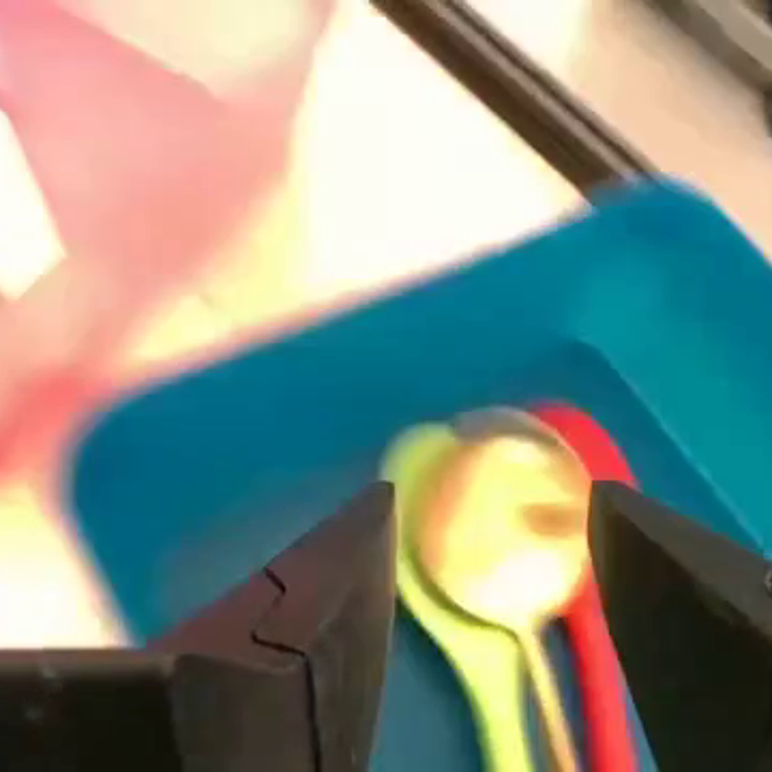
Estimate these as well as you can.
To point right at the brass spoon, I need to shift 8 millimeters right and 41 millimeters down.
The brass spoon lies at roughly 173 millimeters from the camera.
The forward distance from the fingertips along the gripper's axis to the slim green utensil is 39 millimeters.
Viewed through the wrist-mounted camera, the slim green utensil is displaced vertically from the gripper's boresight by 61 millimeters down.
